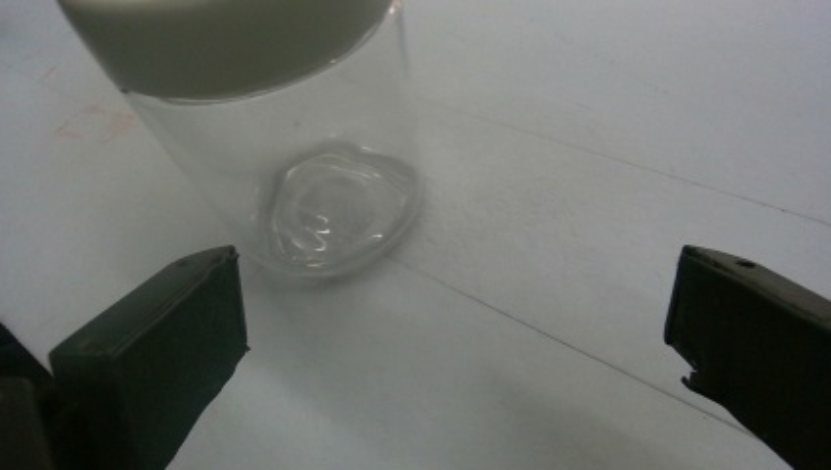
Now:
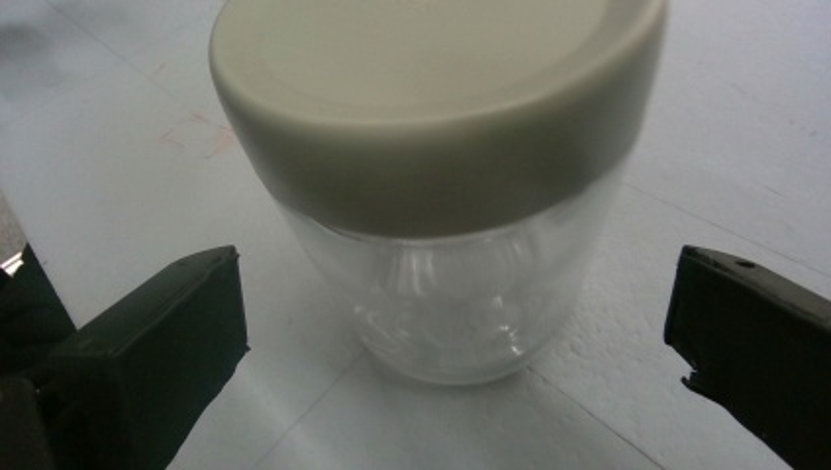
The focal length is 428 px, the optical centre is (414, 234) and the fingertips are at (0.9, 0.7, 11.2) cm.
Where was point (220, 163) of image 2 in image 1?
[118, 145]
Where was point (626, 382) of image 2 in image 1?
[470, 256]
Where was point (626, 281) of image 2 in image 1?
[471, 184]
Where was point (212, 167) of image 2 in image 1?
[110, 149]
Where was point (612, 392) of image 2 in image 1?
[458, 264]
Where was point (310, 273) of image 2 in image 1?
[207, 219]
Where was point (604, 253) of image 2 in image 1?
[445, 162]
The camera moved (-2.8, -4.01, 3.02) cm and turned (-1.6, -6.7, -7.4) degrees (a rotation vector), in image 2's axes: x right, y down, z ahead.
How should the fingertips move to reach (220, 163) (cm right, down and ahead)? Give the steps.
In image 1: (118, 145)
Lens distortion: small
Without the rotation = (118, 145) rotated by (1.6, 6.7, 7.4) degrees = (198, 107)
Parallax in y = 107 − 163 = -56 px
Pixels from centre = 107 − 234 = -127 px
Depth = (focal length × move down − pixels from centre × move ahead) ÷ parallax = (428 × (-4.01) − (-127) × 3.02) ÷ (-56) = (-1716.28 − (-383.54)) ÷ (-56) = -1332.74 ÷ (-56) = 23.8 cm
Right of the camera = (x − centre x) × depth ÷ focal length = (220 − 414) × 23.8 ÷ 428 = -10.8 cm
Down from the camera = (y − centre y) × depth ÷ focal length = (163 − 234) × 23.8 ÷ 428 = -3.9 cm
Offset = (right, down, depth) − fingertips = (-10.8, -3.9, 23.8) − (0.9, 0.7, 11.2) = (-11.7, -4.6, 12.6) cm
Would the fingertips close on that exact spot? no
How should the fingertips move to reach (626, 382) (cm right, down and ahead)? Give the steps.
In image 1: (470, 256)
Lens distortion: small
Without the rotation = (470, 256) rotated by (1.6, 6.7, 7.4) degrees = (519, 255)
Parallax in y = 255 − 382 = -127 px
Pixels from centre = 255 − 234 = 21 px
Depth = (focal length × move down − pixels from centre × move ahead) ÷ parallax = (428 × (-4.01) − 21 × 3.02) ÷ (-127) = (-1716.28 − 63.42) ÷ (-127) = -1779.7 ÷ (-127) = 14.0 cm
Right of the camera = (x − centre x) × depth ÷ focal length = (626 − 414) × 14.0 ÷ 428 = 6.9 cm
Down from the camera = (y − centre y) × depth ÷ focal length = (382 − 234) × 14.0 ÷ 428 = 4.8 cm
Offset = (right, down, depth) − fingertips = (6.9, 4.8, 14.0) − (0.9, 0.7, 11.2) = (6.0, 4.1, 2.8) cm
Would the fingertips close on that exact spot? no
